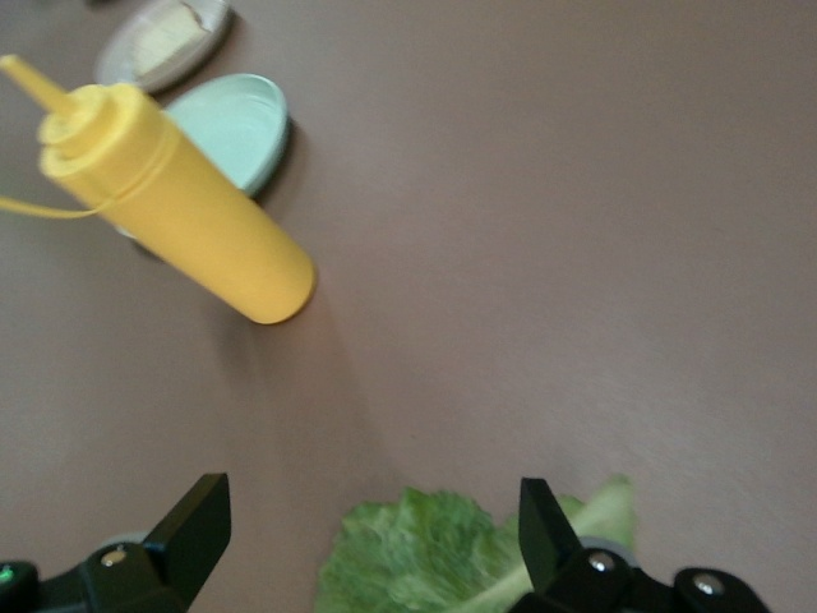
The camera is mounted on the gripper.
If a hook dragged the yellow bottle at <115, 150> horizontally until it reached the nearer side edge of the picture, would it move left or right? Answer in JSON.
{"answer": "left"}
If the photo were read like a map with north at the top, which of the lettuce at <424, 552> or the yellow bottle at <115, 150> would be further north? Answer in JSON.
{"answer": "the yellow bottle"}
If a caption for this image read 'the lettuce at <424, 552> is on the right, the yellow bottle at <115, 150> is on the left', would the caption contain an error? Answer in JSON.
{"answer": "no"}
